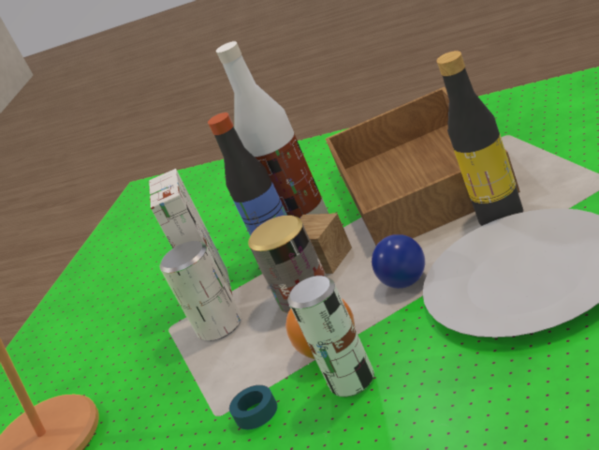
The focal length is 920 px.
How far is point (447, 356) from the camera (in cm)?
100.3
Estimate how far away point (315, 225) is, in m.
1.243
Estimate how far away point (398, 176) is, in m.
1.393
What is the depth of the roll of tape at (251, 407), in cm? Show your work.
Physical span ≈ 5.0 cm
Endpoints: (233, 418), (272, 396)
Span in the image = √((272 − 233)² + (418 − 396)²) = 45 px
Depth = focal length × physical span ÷ span in the image = 920 × 5.0 ÷ 45 = 102.2 cm
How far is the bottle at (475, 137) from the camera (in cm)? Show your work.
Physical span ≈ 22.2 cm
Endpoints: (447, 54), (502, 217)
Span in the image = √((502 − 447)² + (217 − 54)²) = 172 px
Depth = focal length × physical span ÷ span in the image = 920 × 22.2 ÷ 172 = 118.7 cm
